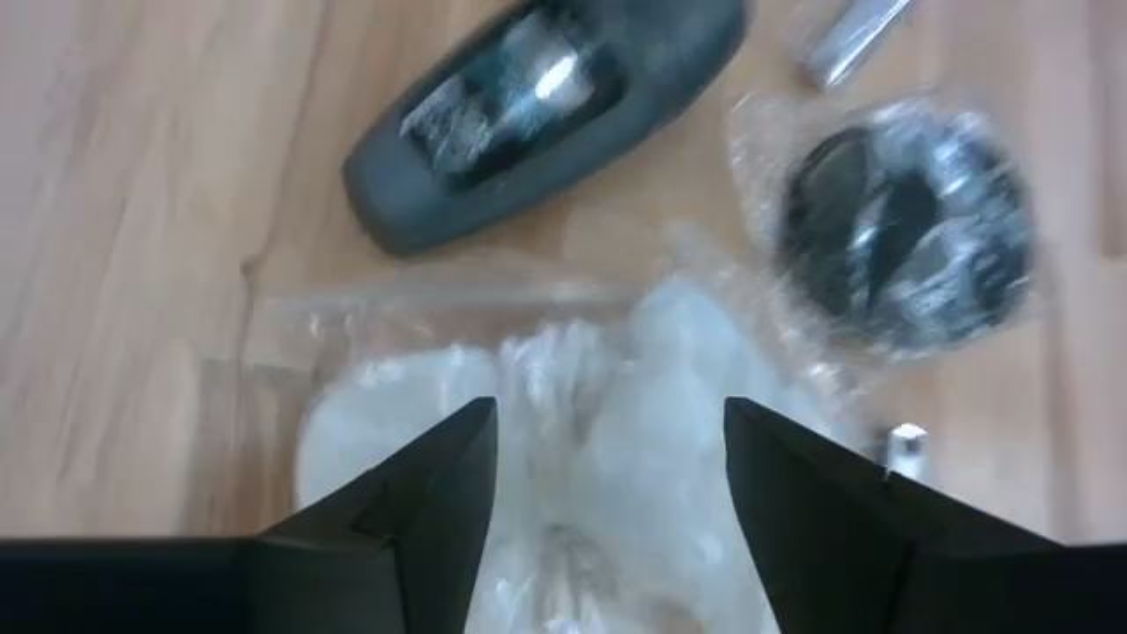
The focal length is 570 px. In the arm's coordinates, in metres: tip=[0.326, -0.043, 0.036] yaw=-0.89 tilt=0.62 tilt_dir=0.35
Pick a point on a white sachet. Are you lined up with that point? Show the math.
White sachet: at (564, 441)
Spot straight below the gripper: (585, 429)
Gap right in the picture ≈ -0.005 m
Gap up in the picture ≈ -0.003 m
Picture right, in the arm's axes = (cos(yaw), sin(yaw)) = (cos(-0.89), sin(-0.89)) = (0.629, -0.777)
Picture up, in the arm's axes = (-sin(yaw), cos(yaw)) = (0.777, 0.629)
Move = gap right × picture right + gap up × picture up = -0.005 × (0.629, -0.777) + (-0.003) × (0.777, 0.629) = (-0.005, 0.002) m
New position = tip + move = (0.326, -0.043) + (-0.005, 0.002) = (0.321, -0.041) m
Length of the move = √((-0.005)² + 0.002²) = 0.005 m
Lined up (within 0.02 m)? 0.005 < 0.02, so yes
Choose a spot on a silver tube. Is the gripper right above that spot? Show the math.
Silver tube: at (854, 36)
Spot straight below the gripper: (585, 429)
Gap right in the picture ≈ 0.104 m
Gap up in the picture ≈ 0.140 m
Picture right, in the arm's axes = (cos(yaw), sin(yaw)) = (cos(-0.89), sin(-0.89)) = (0.629, -0.777)
Picture up, in the arm's axes = (-sin(yaw), cos(yaw)) = (0.777, 0.629)
Move = gap right × picture right + gap up × picture up = 0.104 × (0.629, -0.777) + 0.140 × (0.777, 0.629) = (0.174, 0.007) m
New position = tip + move = (0.326, -0.043) + (0.174, 0.007) = (0.500, -0.036) m
Length of the move = √(0.174² + 0.007²) = 0.174 m
Lined up (within 0.02 m)? 0.174 ≥ 0.02, so no
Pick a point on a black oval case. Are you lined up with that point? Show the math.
Black oval case: at (537, 97)
Spot straight below the gripper: (585, 429)
Gap right in the picture ≈ -0.015 m
Gap up in the picture ≈ 0.075 m
Picture right, in the arm's axes = (cos(yaw), sin(yaw)) = (cos(-0.89), sin(-0.89)) = (0.629, -0.777)
Picture up, in the arm's axes = (-sin(yaw), cos(yaw)) = (0.777, 0.629)
Move = gap right × picture right + gap up × picture up = -0.015 × (0.629, -0.777) + 0.075 × (0.777, 0.629) = (0.049, 0.059) m
New position = tip + move = (0.326, -0.043) + (0.049, 0.059) = (0.375, 0.016) m
Length of the move = √(0.049² + 0.059²) = 0.077 m
Lined up (within 0.02 m)? 0.077 ≥ 0.02, so no
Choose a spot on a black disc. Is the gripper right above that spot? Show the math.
Black disc: at (907, 221)
Spot straight below the gripper: (585, 429)
Gap right in the picture ≈ 0.107 m
Gap up in the picture ≈ 0.065 m
Picture right, in the arm's axes = (cos(yaw), sin(yaw)) = (cos(-0.89), sin(-0.89)) = (0.629, -0.777)
Picture up, in the arm's axes = (-sin(yaw), cos(yaw)) = (0.777, 0.629)
Move = gap right × picture right + gap up × picture up = 0.107 × (0.629, -0.777) + 0.065 × (0.777, 0.629) = (0.118, -0.042) m
New position = tip + move = (0.326, -0.043) + (0.118, -0.042) = (0.444, -0.085) m
Length of the move = √(0.118² + (-0.042)²) = 0.125 m
Lined up (within 0.02 m)? 0.125 ≥ 0.02, so no
